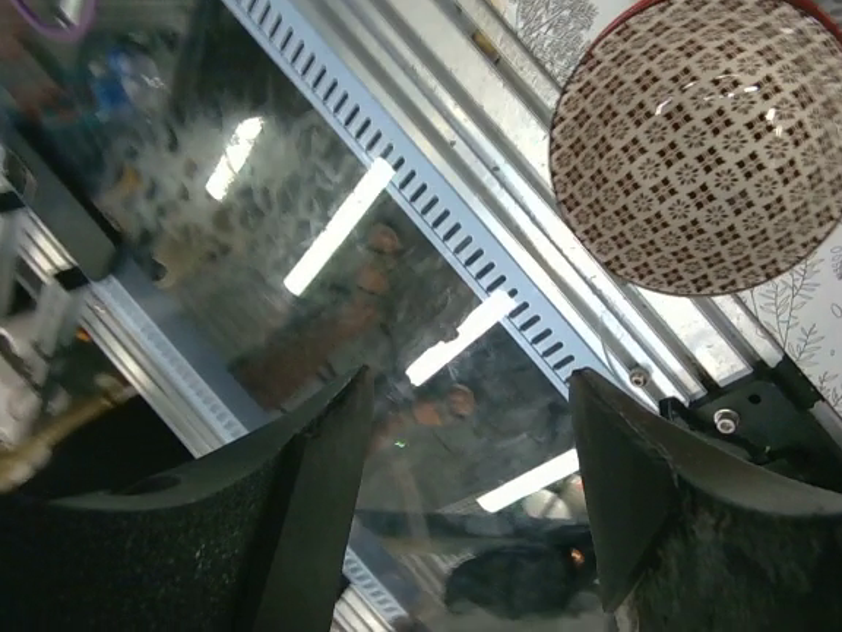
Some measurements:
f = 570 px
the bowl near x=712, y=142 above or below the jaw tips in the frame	Above
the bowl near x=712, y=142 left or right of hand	Right
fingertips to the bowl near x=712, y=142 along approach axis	10 centimeters
